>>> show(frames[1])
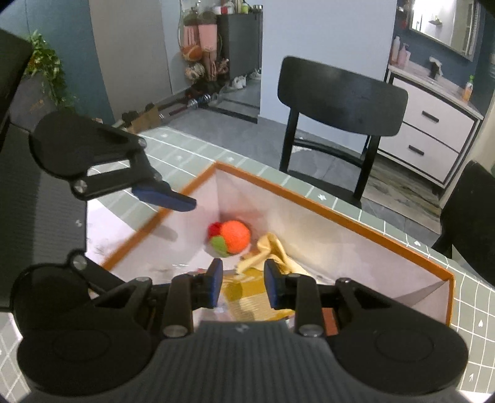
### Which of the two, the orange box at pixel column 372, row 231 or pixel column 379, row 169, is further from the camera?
pixel column 379, row 169

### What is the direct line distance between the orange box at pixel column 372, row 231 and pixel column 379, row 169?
about 1.736 m

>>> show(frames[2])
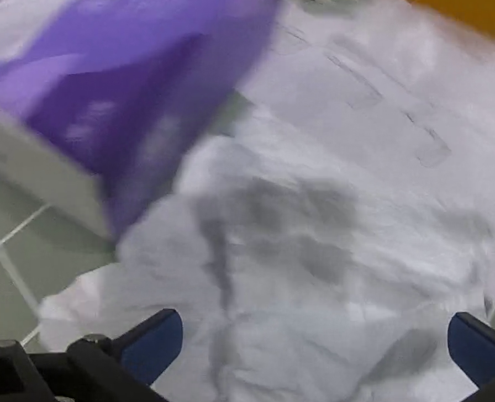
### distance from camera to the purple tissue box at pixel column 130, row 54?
about 0.132 m

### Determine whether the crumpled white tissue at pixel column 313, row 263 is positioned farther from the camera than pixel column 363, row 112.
no

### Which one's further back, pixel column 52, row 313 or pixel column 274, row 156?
pixel column 274, row 156

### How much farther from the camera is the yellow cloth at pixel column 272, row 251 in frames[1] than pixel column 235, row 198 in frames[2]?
0.091 m

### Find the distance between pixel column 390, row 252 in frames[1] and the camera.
about 0.188 m

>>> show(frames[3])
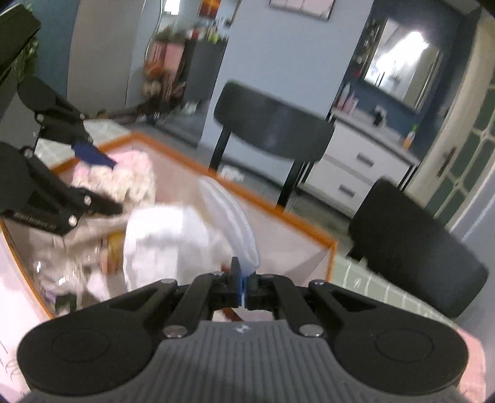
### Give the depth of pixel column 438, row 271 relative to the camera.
about 0.379 m

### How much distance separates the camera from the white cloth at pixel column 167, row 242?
about 0.143 m

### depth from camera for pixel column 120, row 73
about 1.961 m

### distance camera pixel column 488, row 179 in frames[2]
about 0.209 m

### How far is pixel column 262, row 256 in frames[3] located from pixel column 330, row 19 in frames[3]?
about 1.664 m

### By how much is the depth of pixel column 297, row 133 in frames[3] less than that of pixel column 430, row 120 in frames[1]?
0.409 m

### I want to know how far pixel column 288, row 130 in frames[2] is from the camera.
about 0.214 m

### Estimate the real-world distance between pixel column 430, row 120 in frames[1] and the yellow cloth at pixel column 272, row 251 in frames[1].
about 1.676 m

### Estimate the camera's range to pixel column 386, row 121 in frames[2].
about 0.223 m

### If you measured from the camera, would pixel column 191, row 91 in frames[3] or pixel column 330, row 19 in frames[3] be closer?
pixel column 330, row 19 in frames[3]

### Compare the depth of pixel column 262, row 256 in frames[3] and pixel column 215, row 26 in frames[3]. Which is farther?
pixel column 215, row 26 in frames[3]

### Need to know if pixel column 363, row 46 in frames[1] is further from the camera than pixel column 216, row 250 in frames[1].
yes

